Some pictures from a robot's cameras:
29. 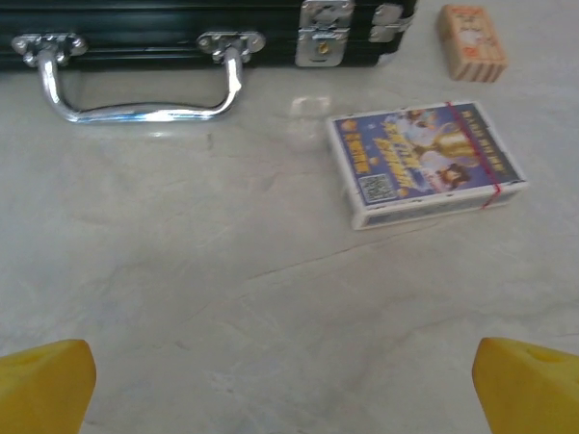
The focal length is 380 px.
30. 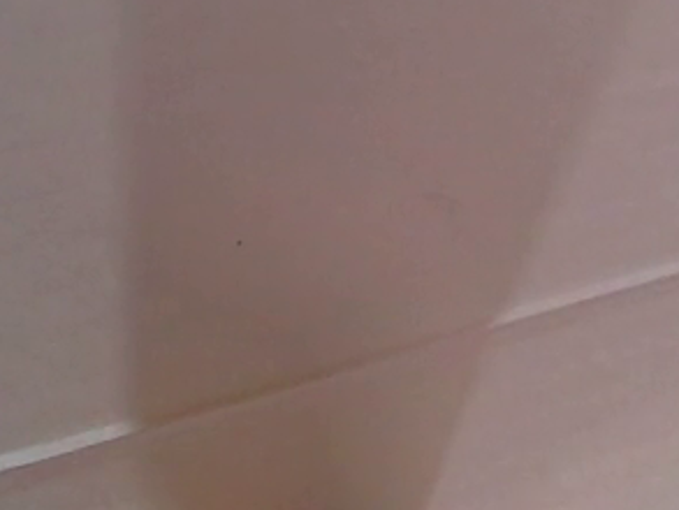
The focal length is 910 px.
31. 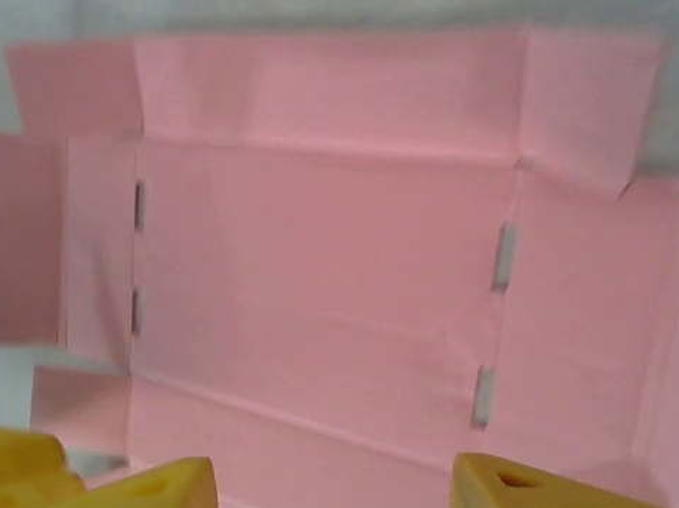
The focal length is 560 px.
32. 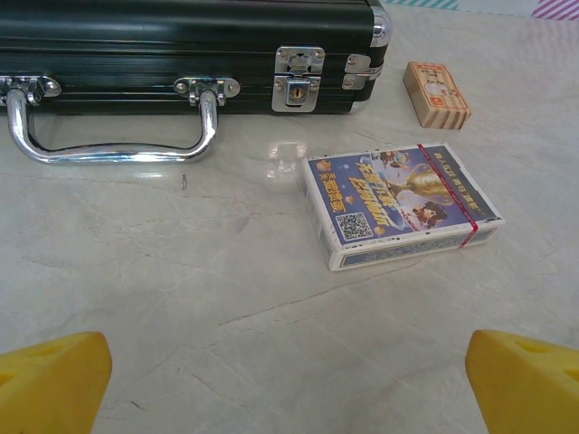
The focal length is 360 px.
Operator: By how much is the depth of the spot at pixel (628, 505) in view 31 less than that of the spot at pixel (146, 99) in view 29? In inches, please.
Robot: 5.8 in
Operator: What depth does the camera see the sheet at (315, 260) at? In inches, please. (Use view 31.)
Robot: 7.9 in
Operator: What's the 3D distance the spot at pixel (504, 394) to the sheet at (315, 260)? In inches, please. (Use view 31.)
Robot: 3.0 in
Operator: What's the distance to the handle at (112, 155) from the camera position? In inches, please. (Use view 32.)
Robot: 7.3 in
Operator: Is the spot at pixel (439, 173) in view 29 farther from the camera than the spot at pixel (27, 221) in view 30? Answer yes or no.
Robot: yes
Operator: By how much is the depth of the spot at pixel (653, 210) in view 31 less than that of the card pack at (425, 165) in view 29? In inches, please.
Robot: 1.2 in
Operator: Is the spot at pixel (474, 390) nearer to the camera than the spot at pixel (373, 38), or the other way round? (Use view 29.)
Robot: the spot at pixel (474, 390)
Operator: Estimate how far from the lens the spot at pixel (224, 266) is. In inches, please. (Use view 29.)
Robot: 6.8 in
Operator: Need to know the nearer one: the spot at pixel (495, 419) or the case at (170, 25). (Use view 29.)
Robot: the spot at pixel (495, 419)
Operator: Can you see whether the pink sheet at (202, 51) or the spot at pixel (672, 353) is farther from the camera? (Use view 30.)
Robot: the spot at pixel (672, 353)
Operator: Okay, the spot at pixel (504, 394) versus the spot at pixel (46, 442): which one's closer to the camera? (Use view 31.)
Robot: the spot at pixel (504, 394)
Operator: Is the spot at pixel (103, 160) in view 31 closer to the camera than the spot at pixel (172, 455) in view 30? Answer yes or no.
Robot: no
